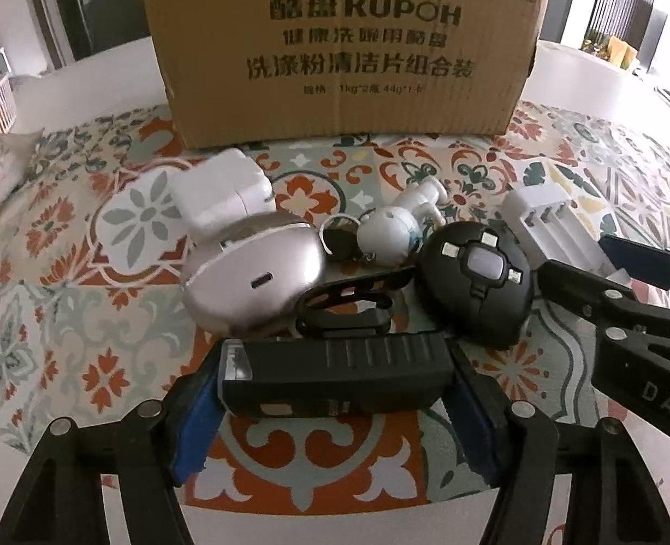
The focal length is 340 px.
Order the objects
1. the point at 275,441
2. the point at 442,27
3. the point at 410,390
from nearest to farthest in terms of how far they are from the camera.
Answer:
1. the point at 410,390
2. the point at 275,441
3. the point at 442,27

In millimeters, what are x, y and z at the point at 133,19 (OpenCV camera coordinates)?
(-382, -469, 409)

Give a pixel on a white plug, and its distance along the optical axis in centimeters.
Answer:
(222, 193), 14.4 centimeters

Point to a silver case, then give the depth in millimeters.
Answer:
[252, 276], 121 millimeters

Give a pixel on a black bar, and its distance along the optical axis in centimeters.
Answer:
[333,371], 9.5 centimeters

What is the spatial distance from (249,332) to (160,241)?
0.088 meters

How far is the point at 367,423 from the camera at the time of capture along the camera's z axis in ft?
0.395

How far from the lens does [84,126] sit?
24.5 cm

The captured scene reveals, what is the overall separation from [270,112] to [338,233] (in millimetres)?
91

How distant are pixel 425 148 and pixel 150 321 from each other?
0.194 meters

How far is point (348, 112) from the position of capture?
190 mm

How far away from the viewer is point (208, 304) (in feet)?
0.388

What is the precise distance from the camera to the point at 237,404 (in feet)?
0.308

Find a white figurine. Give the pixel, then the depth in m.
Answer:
(402, 224), 0.140 m

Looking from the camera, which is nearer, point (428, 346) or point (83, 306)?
point (428, 346)

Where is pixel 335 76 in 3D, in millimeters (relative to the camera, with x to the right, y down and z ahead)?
(0, -111, 167)

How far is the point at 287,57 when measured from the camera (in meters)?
0.154

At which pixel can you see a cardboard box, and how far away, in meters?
(344, 28), 0.142 meters

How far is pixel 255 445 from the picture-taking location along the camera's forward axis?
115 mm

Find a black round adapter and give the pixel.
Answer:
[476, 281]

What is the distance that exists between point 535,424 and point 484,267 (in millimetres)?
74

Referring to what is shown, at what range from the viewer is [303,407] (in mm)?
98
